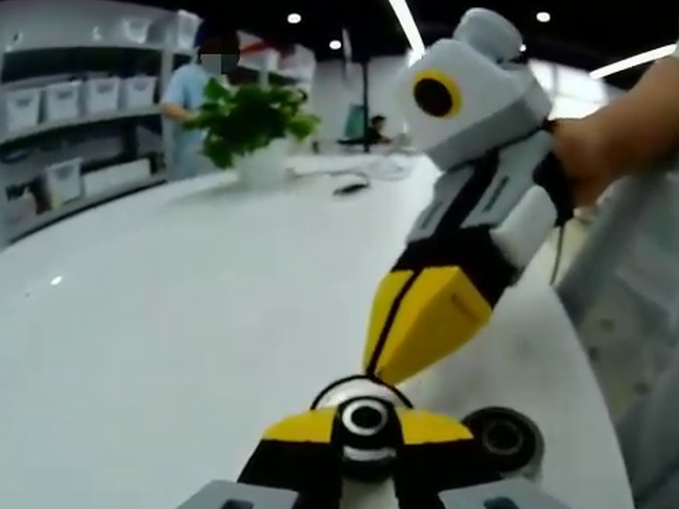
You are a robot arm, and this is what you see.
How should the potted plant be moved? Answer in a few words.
Hold the pot, not the leaves.
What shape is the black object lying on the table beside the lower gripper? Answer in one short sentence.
It is round, like a ring or disc.
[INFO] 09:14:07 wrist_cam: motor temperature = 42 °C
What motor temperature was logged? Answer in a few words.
42 °C
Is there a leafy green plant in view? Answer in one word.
Yes
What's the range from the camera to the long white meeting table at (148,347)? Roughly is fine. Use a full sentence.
From where the picture was taken, the long white meeting table at (148,347) is about 19 cm away.
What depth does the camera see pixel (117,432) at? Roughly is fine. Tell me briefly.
The distance between the lens and pixel (117,432) is 12 cm.
